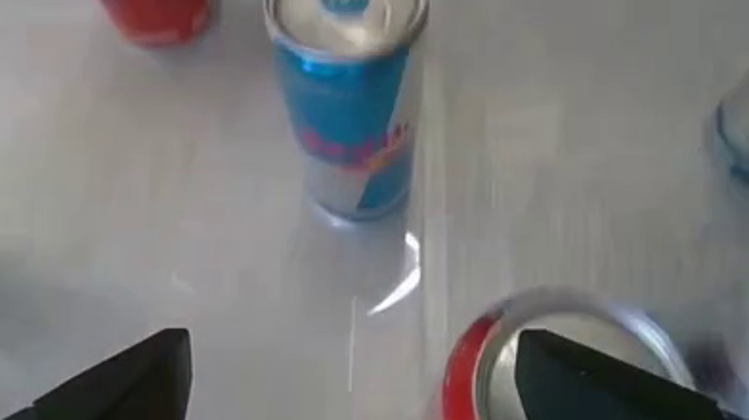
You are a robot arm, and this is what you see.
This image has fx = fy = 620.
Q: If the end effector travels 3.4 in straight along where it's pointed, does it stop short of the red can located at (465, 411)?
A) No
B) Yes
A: A
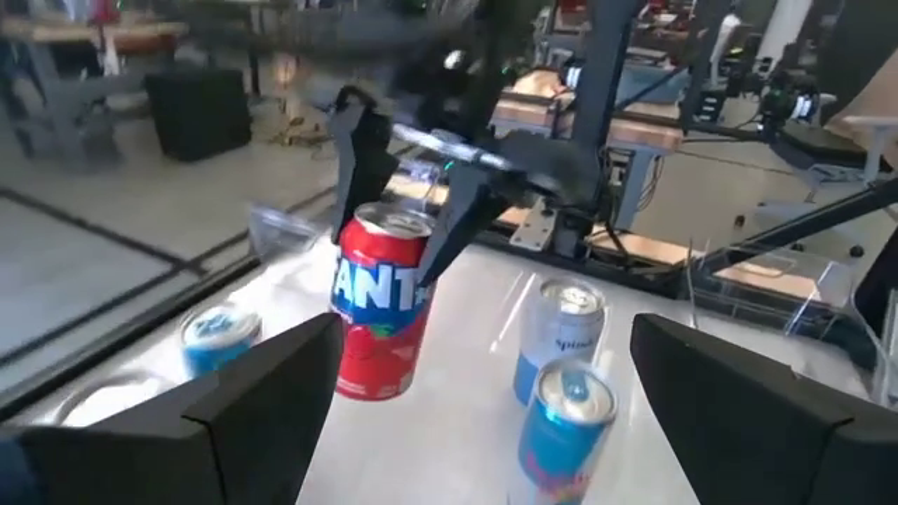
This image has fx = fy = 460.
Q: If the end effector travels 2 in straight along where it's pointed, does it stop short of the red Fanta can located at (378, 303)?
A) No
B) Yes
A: B
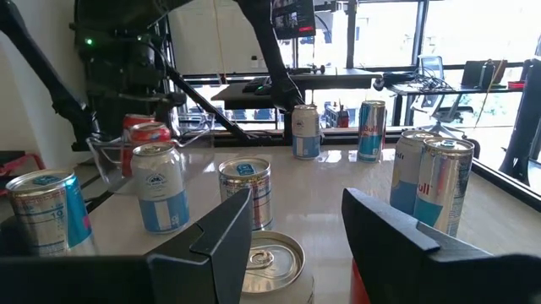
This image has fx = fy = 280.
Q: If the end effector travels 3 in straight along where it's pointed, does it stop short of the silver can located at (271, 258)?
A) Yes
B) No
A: B
